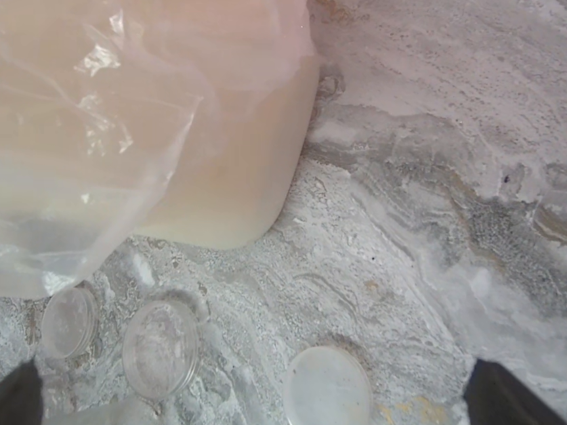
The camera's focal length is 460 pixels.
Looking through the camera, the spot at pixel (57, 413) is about 40.4 centimeters away.
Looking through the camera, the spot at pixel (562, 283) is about 27.8 centimeters away.
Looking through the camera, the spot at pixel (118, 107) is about 14.1 centimeters away.
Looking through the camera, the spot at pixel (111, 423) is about 37.4 centimeters away.
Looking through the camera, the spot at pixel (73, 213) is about 15.3 centimeters away.
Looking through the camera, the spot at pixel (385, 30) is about 34.6 centimeters away.
